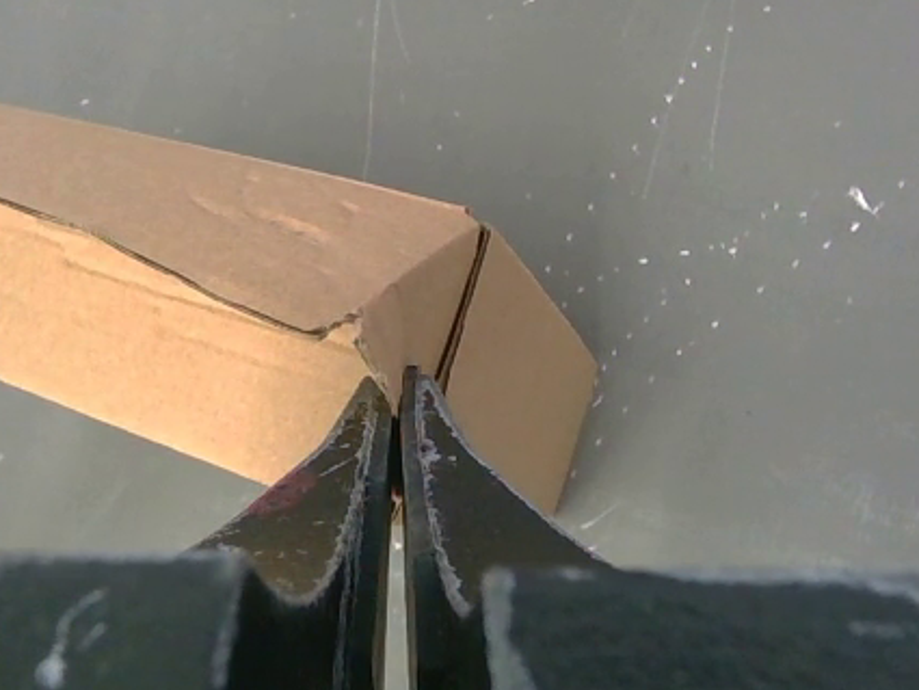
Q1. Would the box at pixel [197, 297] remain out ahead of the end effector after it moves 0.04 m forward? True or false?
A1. False.

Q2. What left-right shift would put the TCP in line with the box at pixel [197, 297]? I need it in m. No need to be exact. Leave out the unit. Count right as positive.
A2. -0.04

